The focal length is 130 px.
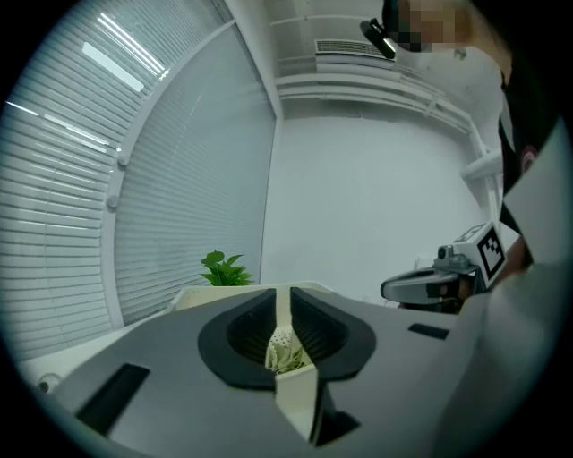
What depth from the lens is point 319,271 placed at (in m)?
1.308

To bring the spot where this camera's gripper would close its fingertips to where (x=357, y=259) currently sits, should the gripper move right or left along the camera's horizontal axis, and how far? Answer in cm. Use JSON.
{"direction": "right", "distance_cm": 72.4}

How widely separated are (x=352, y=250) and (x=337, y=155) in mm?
1073

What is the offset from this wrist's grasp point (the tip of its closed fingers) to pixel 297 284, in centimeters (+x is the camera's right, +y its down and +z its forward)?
(2.8, 11.9, 26.2)

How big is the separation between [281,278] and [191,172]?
1241mm

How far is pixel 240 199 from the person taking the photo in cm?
81.4

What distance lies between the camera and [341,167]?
1.375 m

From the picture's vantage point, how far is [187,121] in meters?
0.365

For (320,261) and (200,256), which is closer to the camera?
(200,256)

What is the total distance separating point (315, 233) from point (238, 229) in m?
0.808

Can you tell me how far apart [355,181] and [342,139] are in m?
0.567

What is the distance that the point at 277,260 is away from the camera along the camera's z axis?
4.553 feet

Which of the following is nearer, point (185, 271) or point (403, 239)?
point (185, 271)

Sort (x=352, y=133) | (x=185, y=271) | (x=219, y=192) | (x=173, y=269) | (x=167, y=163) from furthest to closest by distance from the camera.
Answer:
(x=352, y=133)
(x=219, y=192)
(x=185, y=271)
(x=173, y=269)
(x=167, y=163)

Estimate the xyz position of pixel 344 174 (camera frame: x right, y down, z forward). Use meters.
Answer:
(0.645, -0.560, 1.361)

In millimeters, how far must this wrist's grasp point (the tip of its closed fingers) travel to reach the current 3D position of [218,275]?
386

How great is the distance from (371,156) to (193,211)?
177.1 cm

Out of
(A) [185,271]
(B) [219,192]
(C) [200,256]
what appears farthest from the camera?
(B) [219,192]

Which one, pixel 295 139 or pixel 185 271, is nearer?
pixel 185 271

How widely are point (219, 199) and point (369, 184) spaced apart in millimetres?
1446

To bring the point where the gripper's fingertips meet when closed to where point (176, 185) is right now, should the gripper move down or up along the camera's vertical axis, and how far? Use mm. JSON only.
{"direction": "up", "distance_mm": 194}

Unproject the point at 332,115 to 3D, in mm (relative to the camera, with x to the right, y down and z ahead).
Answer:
(634, -1482, 1463)

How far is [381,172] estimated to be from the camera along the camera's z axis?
4.210ft

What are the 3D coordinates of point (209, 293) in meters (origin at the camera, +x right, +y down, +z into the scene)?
(-0.180, 0.161, 0.274)

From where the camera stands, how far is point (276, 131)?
4.393 feet

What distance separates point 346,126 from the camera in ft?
4.643

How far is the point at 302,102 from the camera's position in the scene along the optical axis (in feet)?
5.154
